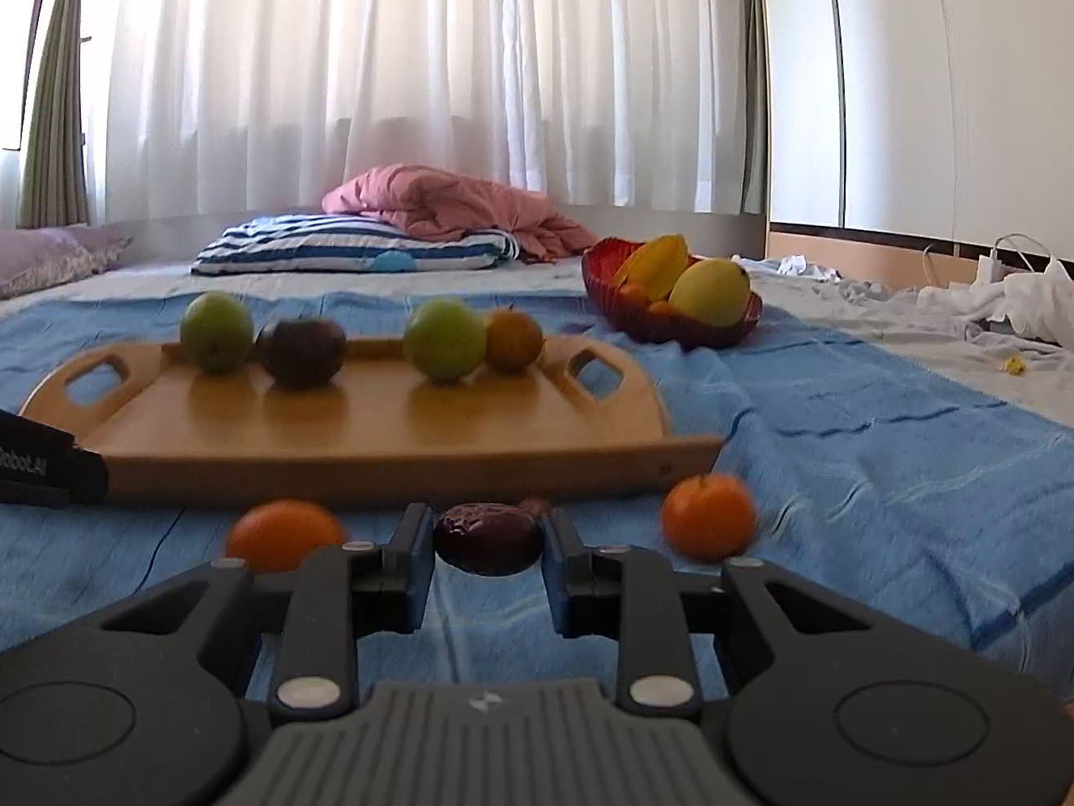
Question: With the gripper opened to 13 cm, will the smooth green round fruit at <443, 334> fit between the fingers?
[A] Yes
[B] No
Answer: A

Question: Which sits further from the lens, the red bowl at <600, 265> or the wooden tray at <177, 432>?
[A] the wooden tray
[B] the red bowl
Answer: B

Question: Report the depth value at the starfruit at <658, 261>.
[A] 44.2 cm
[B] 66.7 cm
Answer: B

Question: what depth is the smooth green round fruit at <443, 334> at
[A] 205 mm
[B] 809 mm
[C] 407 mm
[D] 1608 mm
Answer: C

